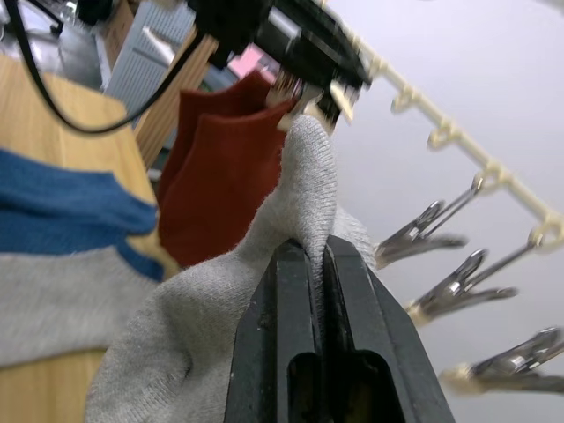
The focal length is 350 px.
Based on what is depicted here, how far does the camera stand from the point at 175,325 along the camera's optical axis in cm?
11.9

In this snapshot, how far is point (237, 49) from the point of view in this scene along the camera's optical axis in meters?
0.184

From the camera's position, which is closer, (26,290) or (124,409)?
(124,409)

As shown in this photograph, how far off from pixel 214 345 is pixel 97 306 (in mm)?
201

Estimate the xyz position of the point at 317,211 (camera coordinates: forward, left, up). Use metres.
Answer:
(0.091, -0.009, 0.000)

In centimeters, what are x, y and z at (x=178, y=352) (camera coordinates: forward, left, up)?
(11.9, 3.6, -5.0)

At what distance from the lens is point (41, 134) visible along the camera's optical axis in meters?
0.386

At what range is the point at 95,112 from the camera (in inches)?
19.60

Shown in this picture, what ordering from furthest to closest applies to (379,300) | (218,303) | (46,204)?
(46,204)
(218,303)
(379,300)

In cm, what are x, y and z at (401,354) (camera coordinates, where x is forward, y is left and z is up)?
(6.0, -2.1, -2.6)

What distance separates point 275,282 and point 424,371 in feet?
0.105

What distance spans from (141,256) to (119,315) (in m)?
0.076

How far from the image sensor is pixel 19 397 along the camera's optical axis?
0.670ft

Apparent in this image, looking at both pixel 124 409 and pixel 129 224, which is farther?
pixel 129 224

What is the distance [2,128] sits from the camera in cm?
35.6

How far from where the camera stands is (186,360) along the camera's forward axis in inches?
4.75

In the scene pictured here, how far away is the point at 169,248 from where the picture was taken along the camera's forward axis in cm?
36.4

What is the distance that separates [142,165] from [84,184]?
0.374 feet

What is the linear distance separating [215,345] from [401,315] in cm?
6.8

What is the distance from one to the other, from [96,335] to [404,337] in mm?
257

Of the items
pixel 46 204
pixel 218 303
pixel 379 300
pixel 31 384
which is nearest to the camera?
pixel 379 300

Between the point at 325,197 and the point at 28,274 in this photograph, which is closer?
the point at 325,197

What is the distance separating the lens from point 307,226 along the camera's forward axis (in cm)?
8.9
